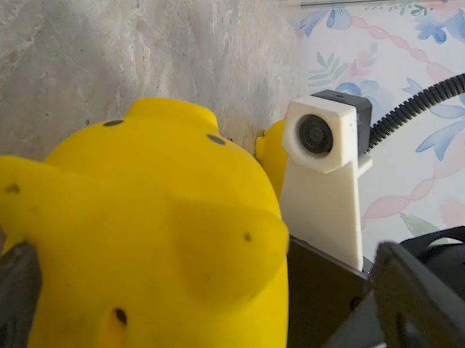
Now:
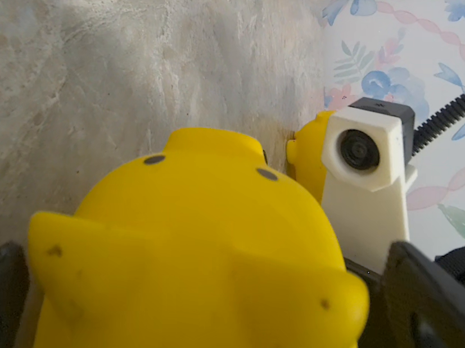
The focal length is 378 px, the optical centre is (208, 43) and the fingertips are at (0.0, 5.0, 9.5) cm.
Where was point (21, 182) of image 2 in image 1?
out of view
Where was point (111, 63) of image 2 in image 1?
[86, 22]
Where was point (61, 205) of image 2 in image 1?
[28, 142]
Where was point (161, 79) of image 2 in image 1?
[133, 49]
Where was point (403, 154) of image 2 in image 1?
[357, 141]
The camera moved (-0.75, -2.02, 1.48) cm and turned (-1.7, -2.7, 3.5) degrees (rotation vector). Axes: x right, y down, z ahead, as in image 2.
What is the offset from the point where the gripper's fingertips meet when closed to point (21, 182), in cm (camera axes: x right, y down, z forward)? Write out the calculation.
Same point in image 1: out of view, so can't triangulate
Depth ≈ 12.5 cm
Right of the camera ≈ -6.2 cm
Down from the camera ≈ 4.3 cm
Offset = (right, down, depth) - fingertips = (-6.2, 4.3, 12.5) - (0.0, 5.0, 9.5) = (-6.2, -0.7, 3.0) cm
Is that point where the fingertips would close? no
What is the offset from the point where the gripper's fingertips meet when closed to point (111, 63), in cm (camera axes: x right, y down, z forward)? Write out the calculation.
Same point in image 1: (86, 22)
Lens distortion: small
With the camera's turn undone = (86, 22) rotated by (1.7, 2.7, -3.5) degrees = (104, 18)
Parallax in y = 18 - 63 = -45 px
Pixels from centre = 18 - 43 = -25 px
Depth = (focal length × move down - pixels from centre × move ahead) / parallax = (378 × (-2.02) - (-25) × 1.48) / (-45) = (-763.56 - (-37)) / (-45) = -726.56 / (-45) = 16.1 cm
Right of the camera = (x - centre x) × depth / focal length = (111 - 208) × 16.1 / 378 = -4.1 cm
Down from the camera = (y - centre y) × depth / focal length = (63 - 43) × 16.1 / 378 = 0.9 cm
Offset = (right, down, depth) - fingertips = (-4.1, 0.9, 16.1) - (0.0, 5.0, 9.5) = (-4.1, -4.1, 6.6) cm
Is that point where the fingertips would close? no
